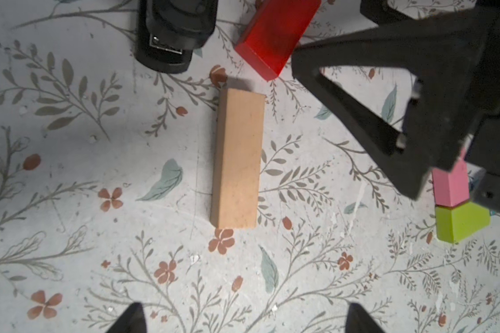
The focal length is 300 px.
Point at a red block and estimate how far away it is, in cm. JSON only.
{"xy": [281, 20], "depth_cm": 17.8}
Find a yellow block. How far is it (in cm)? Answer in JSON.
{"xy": [462, 219], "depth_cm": 26.7}
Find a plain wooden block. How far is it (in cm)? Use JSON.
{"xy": [237, 140], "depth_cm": 16.8}
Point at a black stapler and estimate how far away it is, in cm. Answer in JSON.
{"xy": [178, 3], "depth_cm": 12.2}
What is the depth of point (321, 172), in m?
0.212
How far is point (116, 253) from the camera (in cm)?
15.6
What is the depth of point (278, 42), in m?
0.178
